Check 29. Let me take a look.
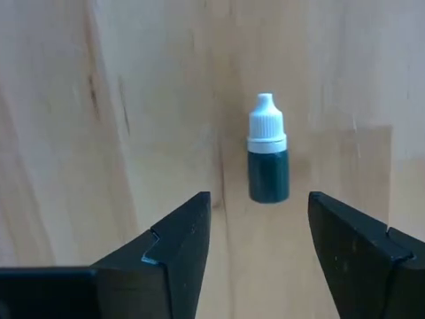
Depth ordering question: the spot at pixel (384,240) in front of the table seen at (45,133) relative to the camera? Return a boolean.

true

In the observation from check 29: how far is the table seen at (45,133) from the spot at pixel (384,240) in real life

5.4 inches

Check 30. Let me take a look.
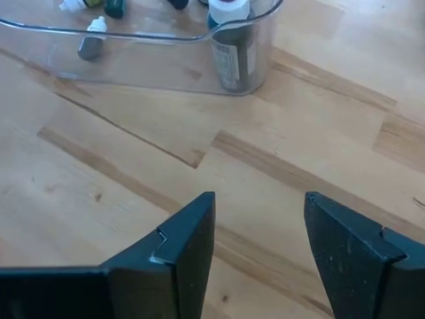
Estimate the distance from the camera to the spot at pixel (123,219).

10.0 inches

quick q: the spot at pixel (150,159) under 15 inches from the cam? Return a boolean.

true

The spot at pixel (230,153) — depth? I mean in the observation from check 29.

5.5 inches

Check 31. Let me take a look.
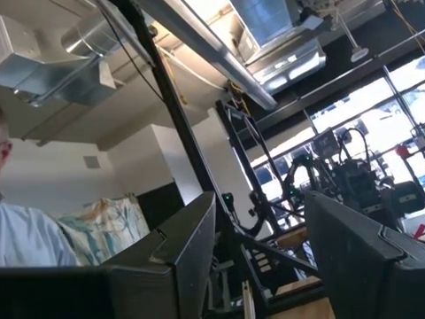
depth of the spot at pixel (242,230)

32.5 inches

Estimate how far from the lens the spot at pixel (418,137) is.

138.4 inches

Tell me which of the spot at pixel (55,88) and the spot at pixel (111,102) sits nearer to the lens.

the spot at pixel (55,88)

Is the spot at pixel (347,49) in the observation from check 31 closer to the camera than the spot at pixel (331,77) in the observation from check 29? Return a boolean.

false

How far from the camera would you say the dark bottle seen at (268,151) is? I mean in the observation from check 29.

4.8 inches

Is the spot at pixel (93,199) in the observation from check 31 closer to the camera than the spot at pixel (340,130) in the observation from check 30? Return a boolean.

false

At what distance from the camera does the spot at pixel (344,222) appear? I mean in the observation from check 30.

3.0 inches

